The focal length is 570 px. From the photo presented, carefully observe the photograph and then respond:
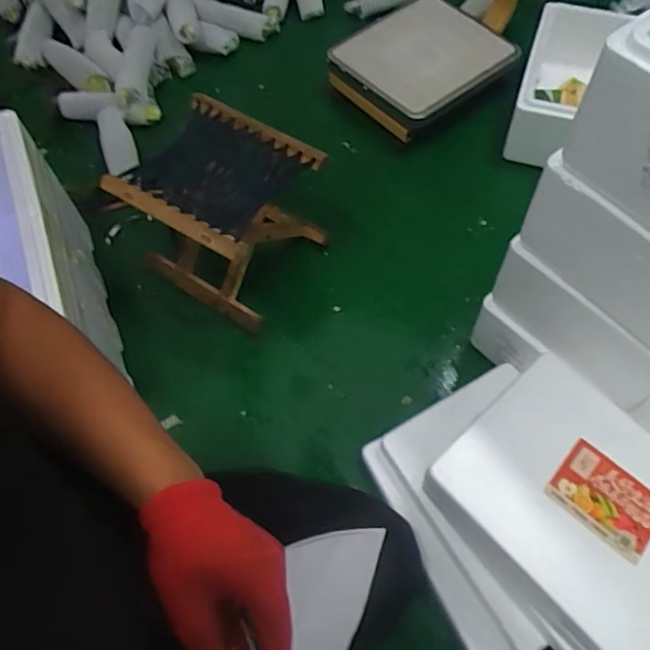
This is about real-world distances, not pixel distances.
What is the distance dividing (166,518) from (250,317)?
690 millimetres

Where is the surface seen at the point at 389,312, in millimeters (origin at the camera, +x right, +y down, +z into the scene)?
(121, -24, 1076)

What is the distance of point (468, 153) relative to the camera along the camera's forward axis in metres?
1.221

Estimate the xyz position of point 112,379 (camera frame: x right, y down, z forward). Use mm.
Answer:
(-165, 42, 446)

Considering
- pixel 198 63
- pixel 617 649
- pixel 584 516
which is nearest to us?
pixel 617 649

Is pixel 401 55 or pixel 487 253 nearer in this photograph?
pixel 487 253

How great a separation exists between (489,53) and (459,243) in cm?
46.0

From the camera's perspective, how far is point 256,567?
36.9 cm

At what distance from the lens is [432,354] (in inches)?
40.16

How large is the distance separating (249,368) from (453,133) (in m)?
0.668

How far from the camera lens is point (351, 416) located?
0.955 m

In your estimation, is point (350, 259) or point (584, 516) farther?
point (350, 259)

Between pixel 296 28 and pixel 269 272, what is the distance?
744mm

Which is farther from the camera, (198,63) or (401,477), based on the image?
(198,63)

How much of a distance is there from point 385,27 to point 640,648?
49.08 inches

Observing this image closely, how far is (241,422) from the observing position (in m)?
0.960

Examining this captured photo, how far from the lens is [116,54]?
4.474ft

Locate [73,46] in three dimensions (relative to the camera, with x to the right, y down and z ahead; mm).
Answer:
(-604, -669, 1380)

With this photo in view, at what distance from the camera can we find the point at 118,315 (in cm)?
107.9

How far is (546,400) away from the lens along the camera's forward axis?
2.518 ft

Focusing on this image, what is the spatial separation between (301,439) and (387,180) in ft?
1.974

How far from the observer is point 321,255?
3.662 ft

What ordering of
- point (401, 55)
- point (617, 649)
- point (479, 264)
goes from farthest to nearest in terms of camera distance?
point (401, 55) > point (479, 264) > point (617, 649)
